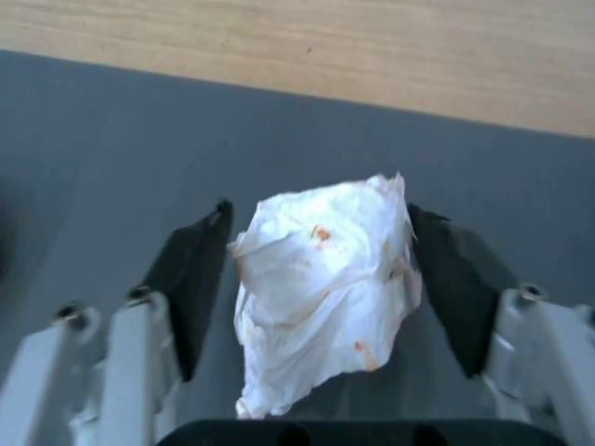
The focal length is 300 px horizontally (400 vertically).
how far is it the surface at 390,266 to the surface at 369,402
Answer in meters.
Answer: about 0.045 meters
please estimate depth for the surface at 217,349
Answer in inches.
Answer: about 4.6 inches
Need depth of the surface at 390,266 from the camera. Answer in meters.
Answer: about 0.098 meters
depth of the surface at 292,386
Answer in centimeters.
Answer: about 9.2 centimeters
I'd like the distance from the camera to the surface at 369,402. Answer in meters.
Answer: about 0.116 meters
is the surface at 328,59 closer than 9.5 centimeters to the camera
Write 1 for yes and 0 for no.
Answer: 0
